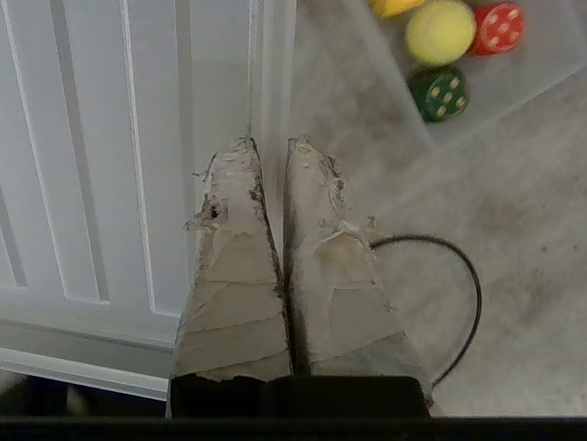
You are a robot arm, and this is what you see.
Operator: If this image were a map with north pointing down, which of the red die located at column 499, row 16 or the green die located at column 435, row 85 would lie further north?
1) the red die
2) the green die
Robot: 2
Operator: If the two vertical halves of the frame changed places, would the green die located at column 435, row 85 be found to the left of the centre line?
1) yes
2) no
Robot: 1
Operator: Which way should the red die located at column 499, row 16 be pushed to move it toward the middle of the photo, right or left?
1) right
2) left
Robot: 2
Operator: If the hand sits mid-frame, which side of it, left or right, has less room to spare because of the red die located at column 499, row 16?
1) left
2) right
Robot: 2
